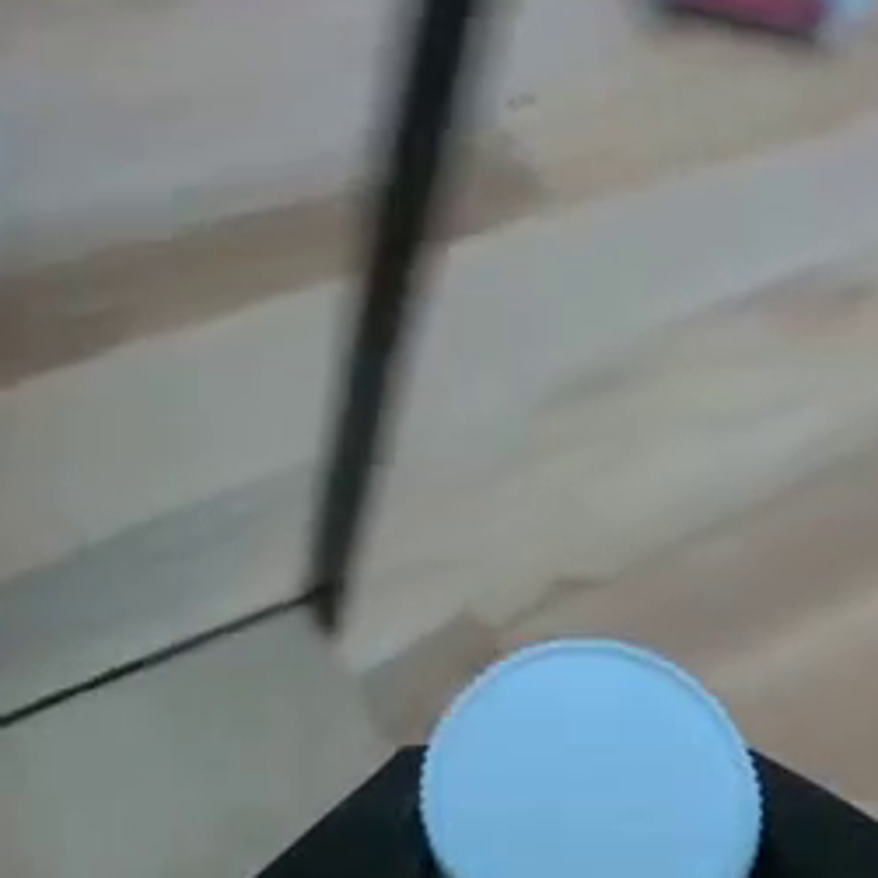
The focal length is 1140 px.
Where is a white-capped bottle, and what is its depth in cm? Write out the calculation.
Pixel: (589, 813)
Edges: (421, 818), (760, 818)
Span in pixels = 760 - 421 = 339 px
Physical span: about 2.6 cm
Depth = focal length * physical span / span in pixels = 1140 * 2.6 / 339 = 8.7 cm
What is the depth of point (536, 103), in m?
0.326
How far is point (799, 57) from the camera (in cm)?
36.0
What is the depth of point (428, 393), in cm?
27.5
